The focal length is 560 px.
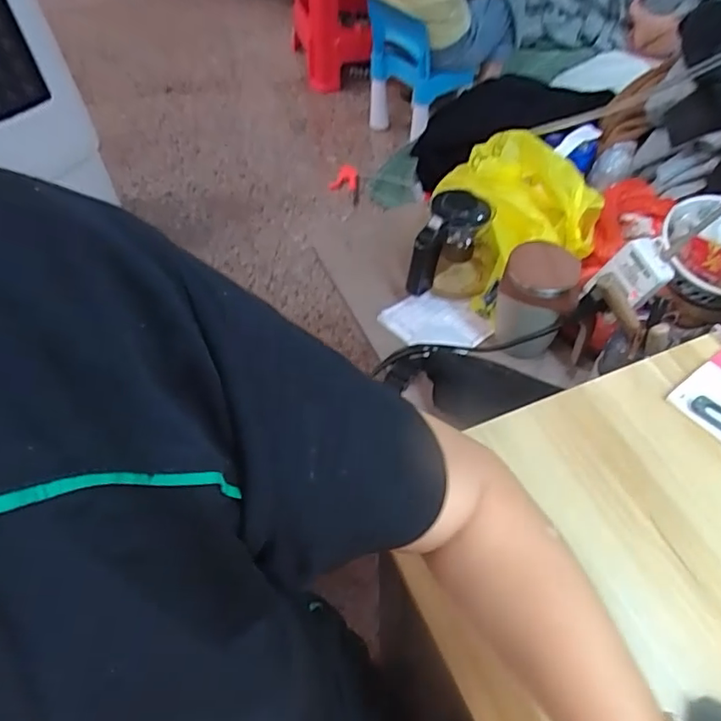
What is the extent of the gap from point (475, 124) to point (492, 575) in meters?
1.094

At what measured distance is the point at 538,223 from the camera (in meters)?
0.731

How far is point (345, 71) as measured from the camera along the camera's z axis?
2.232 m

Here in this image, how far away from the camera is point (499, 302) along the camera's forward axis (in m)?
0.771

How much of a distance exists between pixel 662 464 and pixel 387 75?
72.85 inches

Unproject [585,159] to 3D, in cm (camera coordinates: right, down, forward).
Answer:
(36.9, -32.1, 91.3)

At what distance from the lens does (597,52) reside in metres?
2.391

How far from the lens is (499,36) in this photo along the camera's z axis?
5.979ft

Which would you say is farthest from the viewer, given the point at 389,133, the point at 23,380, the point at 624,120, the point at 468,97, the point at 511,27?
the point at 389,133

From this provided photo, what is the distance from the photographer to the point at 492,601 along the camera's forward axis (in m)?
0.275

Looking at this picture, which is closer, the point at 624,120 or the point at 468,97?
the point at 624,120

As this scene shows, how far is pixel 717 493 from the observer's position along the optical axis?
42.1 centimetres

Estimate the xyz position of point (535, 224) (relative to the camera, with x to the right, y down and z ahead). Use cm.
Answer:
(23.1, -17.5, 73.4)

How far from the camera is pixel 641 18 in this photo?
7.529ft

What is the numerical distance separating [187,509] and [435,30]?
1.958m

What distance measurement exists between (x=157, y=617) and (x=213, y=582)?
0.019 metres

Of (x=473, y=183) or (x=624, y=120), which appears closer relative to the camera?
(x=473, y=183)

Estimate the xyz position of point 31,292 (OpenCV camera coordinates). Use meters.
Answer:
(-0.077, -0.015, 0.149)

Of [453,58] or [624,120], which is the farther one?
[453,58]

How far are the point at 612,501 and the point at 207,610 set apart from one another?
1.168 feet

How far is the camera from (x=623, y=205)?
83.3 cm

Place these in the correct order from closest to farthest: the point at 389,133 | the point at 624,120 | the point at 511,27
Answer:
the point at 624,120 → the point at 511,27 → the point at 389,133

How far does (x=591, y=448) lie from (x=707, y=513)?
0.346ft
